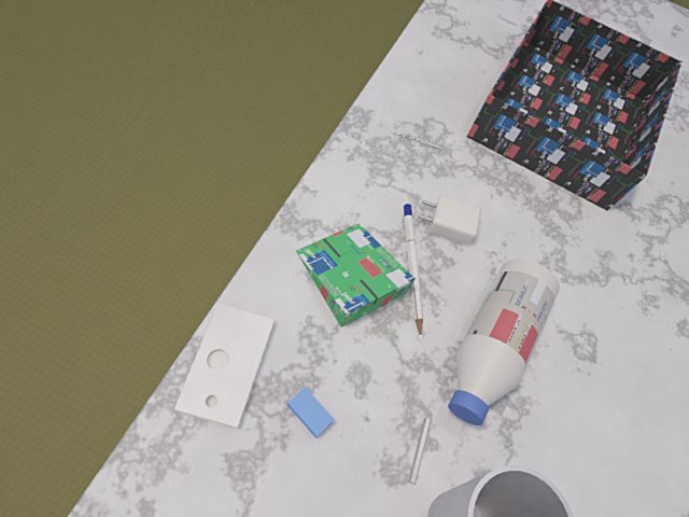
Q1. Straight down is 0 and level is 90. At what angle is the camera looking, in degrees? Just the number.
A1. 29

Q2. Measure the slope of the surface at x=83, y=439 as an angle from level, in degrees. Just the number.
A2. 0

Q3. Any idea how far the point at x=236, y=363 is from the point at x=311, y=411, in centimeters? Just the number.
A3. 7

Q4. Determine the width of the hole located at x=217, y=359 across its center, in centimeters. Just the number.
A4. 2

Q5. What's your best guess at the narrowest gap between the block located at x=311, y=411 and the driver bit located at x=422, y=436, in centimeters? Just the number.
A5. 7

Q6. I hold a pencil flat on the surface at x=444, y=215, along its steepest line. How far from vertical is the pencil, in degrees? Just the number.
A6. 88

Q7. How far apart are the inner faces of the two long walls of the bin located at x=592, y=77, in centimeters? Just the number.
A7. 18

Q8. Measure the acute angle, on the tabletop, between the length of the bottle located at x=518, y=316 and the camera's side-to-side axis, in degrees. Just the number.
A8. 58

